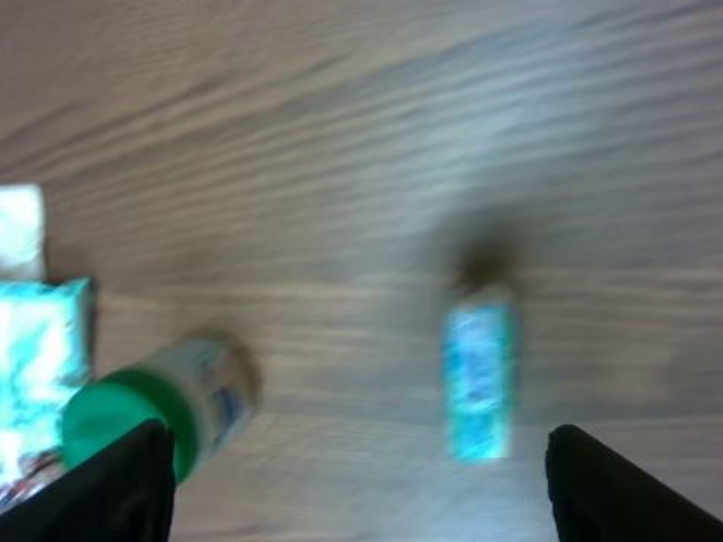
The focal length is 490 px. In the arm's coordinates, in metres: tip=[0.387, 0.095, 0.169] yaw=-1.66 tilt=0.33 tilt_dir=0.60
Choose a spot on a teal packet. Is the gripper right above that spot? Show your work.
Teal packet: at (478, 348)
Where the gripper would land: (445, 278)
Gap right in the image ≈ 0.019 m
Gap up in the image ≈ -0.018 m
Image right, in the arm's axes = (cos(yaw), sin(yaw)) = (cos(-1.66), sin(-1.66)) = (-0.089, -0.996)
Image up, in the arm's axes = (-sin(yaw), cos(yaw)) = (0.996, -0.089)
Move = gap right × image right + gap up × image up = 0.019 × (-0.089, -0.996) + (-0.018) × (0.996, -0.089) = (-0.020, -0.017) m
Target = tip + move = (0.387, 0.095) + (-0.020, -0.017) = (0.367, 0.078) m
Distance to move = √((-0.020)² + (-0.017)²) = 0.026 m
Lined up (within 0.02 m)? 0.026 ≥ 0.02, so no
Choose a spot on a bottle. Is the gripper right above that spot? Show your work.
Bottle: at (187, 389)
Where the gripper would land: (445, 278)
Gap right in the image ≈ -0.122 m
Gap up in the image ≈ -0.051 m
Image right, in the arm's axes = (cos(yaw), sin(yaw)) = (cos(-1.66), sin(-1.66)) = (-0.089, -0.996)
Image up, in the arm's axes = (-sin(yaw), cos(yaw)) = (0.996, -0.089)
Move = gap right × image right + gap up × image up = -0.122 × (-0.089, -0.996) + (-0.051) × (0.996, -0.089) = (-0.040, 0.126) m
Target = tip + move = (0.387, 0.095) + (-0.040, 0.126) = (0.347, 0.221) m
Distance to move = √((-0.040)² + 0.126²) = 0.132 m
Lined up (within 0.02 m)? 0.132 ≥ 0.02, so no
